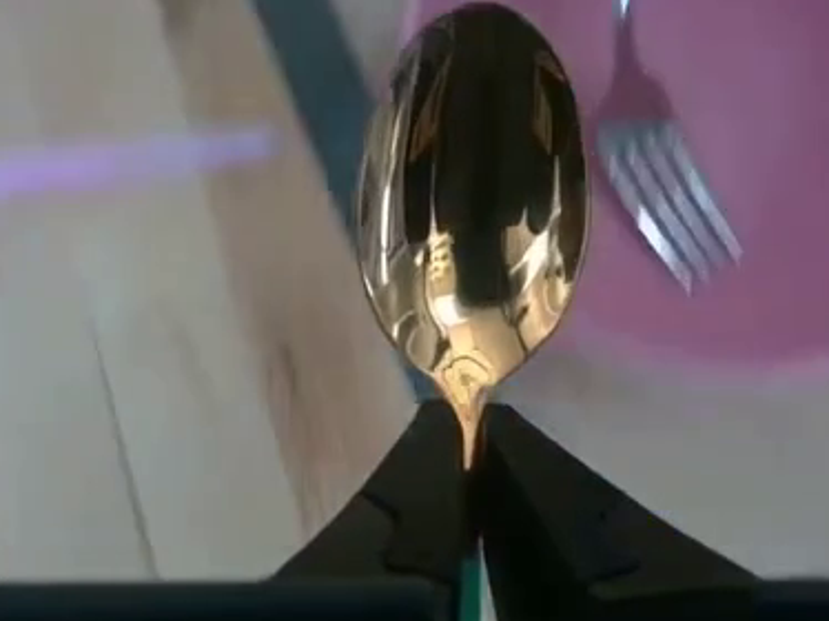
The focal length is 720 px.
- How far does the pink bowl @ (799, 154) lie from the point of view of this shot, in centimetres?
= 21.7
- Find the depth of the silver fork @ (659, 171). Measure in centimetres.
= 22.5
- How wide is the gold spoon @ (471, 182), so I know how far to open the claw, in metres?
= 0.034
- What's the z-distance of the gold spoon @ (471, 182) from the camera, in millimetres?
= 104
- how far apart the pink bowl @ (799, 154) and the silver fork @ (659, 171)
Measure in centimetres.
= 4.1
